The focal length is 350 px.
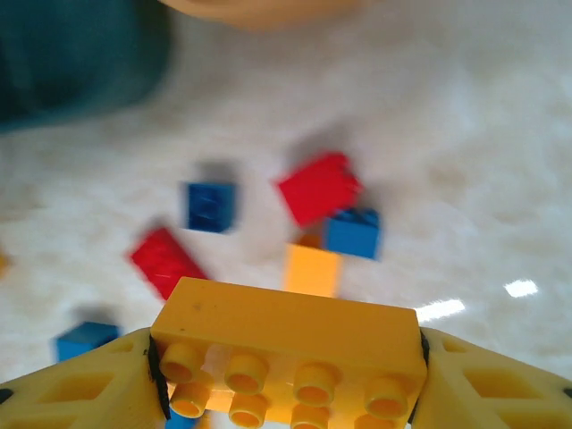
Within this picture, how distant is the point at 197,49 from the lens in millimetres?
234

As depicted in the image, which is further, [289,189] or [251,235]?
[251,235]

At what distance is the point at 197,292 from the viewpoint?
0.278ft

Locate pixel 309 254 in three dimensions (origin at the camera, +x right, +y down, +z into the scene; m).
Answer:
(0.014, 0.021, 0.208)

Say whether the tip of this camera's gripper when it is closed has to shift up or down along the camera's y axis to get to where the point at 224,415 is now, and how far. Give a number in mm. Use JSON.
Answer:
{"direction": "down", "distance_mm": 125}

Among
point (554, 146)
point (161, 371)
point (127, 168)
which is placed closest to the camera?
point (161, 371)

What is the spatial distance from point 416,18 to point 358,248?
136mm

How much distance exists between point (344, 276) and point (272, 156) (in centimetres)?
9.4

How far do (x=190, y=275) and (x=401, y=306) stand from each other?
0.482 feet

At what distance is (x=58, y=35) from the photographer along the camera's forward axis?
25.6 centimetres

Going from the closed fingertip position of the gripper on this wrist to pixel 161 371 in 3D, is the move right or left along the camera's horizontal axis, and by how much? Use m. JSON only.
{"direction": "left", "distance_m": 0.027}

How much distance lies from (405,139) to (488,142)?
46mm

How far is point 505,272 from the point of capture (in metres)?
0.212

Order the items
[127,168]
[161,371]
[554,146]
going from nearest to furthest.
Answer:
1. [161,371]
2. [554,146]
3. [127,168]

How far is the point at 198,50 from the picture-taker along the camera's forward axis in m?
0.234

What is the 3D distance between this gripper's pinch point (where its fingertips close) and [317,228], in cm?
14.7

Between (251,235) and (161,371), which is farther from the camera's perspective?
(251,235)

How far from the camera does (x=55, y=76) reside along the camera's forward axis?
0.861ft

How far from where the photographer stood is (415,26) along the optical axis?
200mm

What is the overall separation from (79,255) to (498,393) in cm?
31.1

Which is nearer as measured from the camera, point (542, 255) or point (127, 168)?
point (542, 255)

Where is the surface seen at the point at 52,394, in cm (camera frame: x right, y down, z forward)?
(-4.1, 3.1, 6.0)

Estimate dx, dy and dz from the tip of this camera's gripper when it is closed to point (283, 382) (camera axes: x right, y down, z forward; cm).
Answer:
(-0.1, 0.0, -1.8)

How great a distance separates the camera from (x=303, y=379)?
0.228ft

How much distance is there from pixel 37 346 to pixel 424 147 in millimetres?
372

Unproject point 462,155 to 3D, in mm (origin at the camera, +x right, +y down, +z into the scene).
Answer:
(104, -37, 206)

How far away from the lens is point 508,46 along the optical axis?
0.191 m
